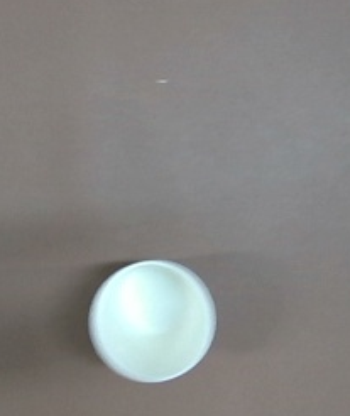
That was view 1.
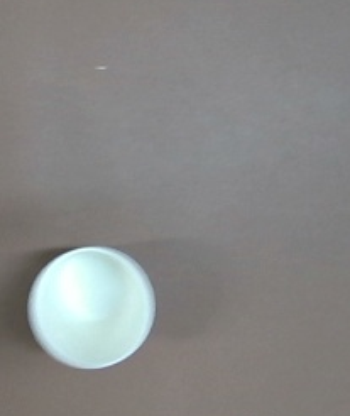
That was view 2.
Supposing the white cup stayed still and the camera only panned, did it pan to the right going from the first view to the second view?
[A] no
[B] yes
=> B
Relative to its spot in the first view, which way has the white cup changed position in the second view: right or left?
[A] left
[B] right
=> A
